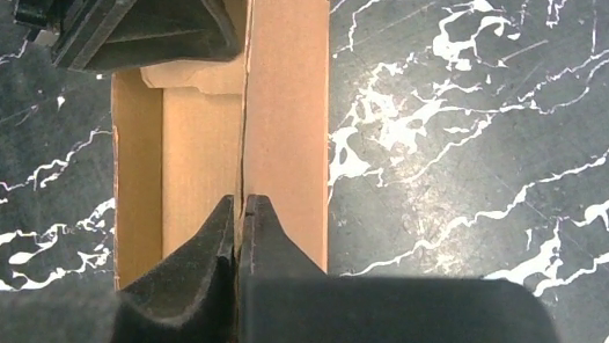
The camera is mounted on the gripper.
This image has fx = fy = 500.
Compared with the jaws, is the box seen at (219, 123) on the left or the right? Left, I think.
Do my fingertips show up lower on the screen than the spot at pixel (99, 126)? Yes.
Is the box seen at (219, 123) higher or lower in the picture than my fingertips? The box seen at (219, 123) is higher in the picture.
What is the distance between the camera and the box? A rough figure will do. It's about 10 inches away.
